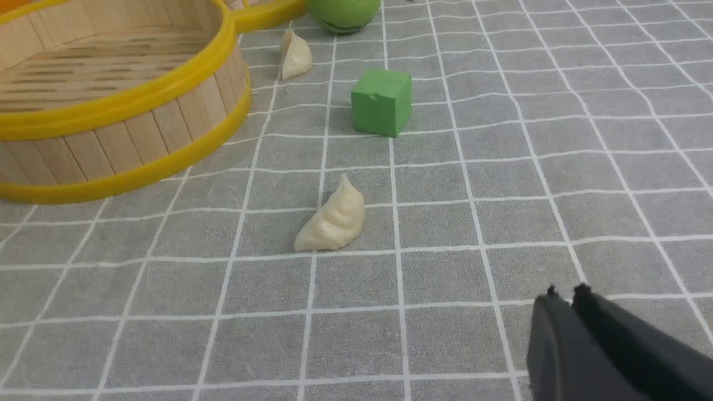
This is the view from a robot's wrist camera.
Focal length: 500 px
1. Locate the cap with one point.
I can't find the cap in this picture.
2. Any steamer in view? Answer yes or no.
yes
